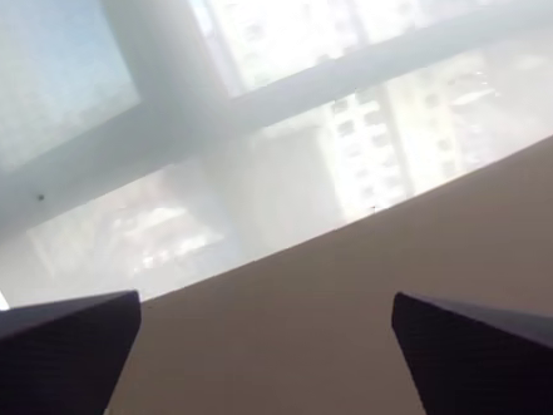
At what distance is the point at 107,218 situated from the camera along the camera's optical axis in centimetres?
70.1

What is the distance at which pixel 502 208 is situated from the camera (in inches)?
18.99

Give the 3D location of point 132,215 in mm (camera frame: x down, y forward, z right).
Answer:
(14, 702, -242)

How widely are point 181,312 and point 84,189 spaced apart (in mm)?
288

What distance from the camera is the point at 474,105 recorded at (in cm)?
67.6

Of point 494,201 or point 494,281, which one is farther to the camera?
point 494,201

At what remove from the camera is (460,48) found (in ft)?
2.10

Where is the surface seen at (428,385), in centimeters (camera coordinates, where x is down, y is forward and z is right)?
(4.2, 9.1, 3.6)

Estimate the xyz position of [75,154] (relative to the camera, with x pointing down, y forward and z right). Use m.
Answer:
(-0.085, 0.656, -0.330)

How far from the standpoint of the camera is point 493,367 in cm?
6.6

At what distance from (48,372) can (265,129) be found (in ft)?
2.04

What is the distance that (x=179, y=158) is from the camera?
26.55 inches

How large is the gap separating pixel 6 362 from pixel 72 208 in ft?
2.32

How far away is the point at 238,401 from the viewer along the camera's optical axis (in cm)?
37.2

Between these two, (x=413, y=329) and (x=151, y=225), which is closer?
(x=413, y=329)

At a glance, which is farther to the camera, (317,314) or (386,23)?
(386,23)

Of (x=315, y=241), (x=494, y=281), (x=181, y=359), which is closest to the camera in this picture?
(x=494, y=281)

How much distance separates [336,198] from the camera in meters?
0.72

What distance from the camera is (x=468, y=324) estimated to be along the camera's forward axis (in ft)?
0.24

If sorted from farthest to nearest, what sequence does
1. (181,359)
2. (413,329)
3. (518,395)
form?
(181,359), (413,329), (518,395)

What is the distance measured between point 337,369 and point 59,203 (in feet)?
1.82

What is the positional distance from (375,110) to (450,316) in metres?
0.63

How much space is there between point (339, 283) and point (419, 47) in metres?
0.41
